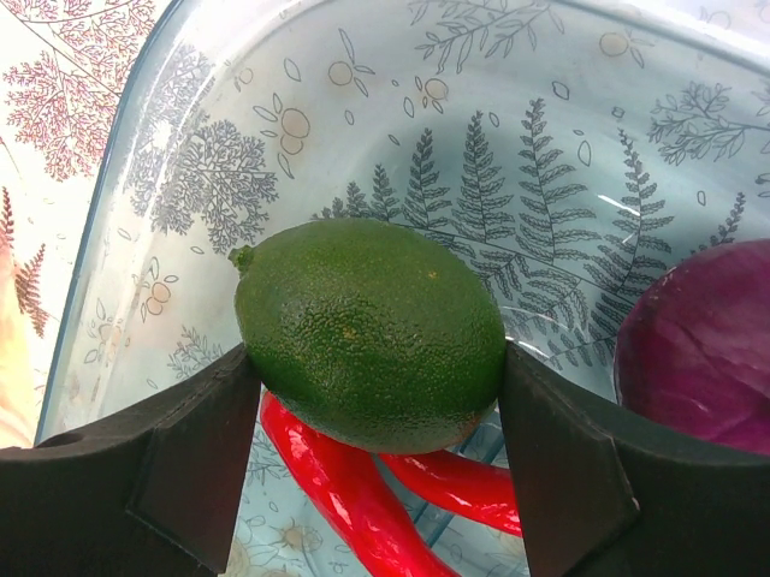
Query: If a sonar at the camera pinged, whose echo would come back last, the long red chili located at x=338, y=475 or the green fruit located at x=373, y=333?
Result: the long red chili
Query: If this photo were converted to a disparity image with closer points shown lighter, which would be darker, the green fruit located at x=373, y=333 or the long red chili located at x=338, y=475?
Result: the long red chili
